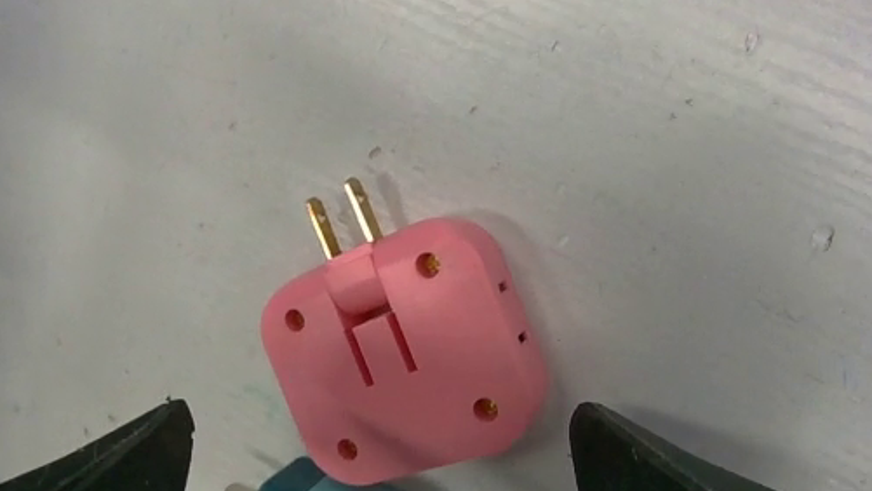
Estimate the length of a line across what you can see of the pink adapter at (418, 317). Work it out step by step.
Actual span ≈ 6.5 cm
Edge pixels: (277, 377), (511, 279)
Apparent span = √((511 - 277)² + (377 - 279)²) = 254 px
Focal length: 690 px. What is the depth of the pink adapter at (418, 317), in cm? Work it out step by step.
Depth = focal length × actual span / apparent span = 690 × 6.5 / 254 = 17.7 cm
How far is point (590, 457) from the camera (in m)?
0.13
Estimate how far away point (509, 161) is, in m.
0.16
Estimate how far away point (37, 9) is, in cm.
20.8
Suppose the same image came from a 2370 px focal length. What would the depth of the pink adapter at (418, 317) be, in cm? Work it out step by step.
Depth = focal length × actual span / apparent span = 2370 × 6.5 / 254 = 60.6 cm
